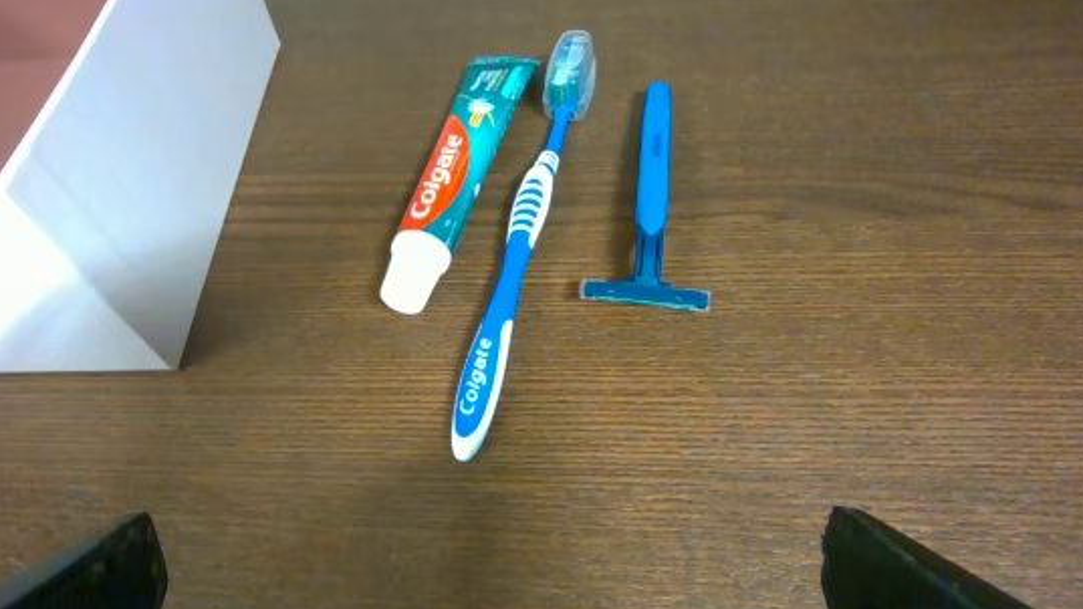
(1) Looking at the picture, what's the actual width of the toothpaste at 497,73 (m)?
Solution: 0.02 metres, roughly.
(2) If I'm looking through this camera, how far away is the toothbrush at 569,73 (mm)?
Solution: Looks like 270 millimetres.
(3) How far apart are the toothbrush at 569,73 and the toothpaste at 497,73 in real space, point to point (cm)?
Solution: Approximately 4 centimetres.
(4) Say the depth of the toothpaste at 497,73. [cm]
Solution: 29 centimetres.
